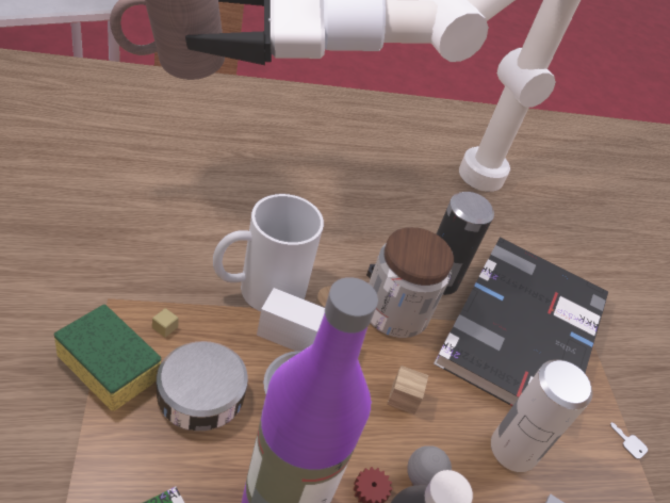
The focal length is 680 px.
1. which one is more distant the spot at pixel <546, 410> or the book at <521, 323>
book at <521, 323>
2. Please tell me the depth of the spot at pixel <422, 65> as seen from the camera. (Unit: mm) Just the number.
2858
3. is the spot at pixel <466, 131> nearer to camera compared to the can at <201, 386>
no
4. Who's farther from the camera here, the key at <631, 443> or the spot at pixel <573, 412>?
key at <631, 443>
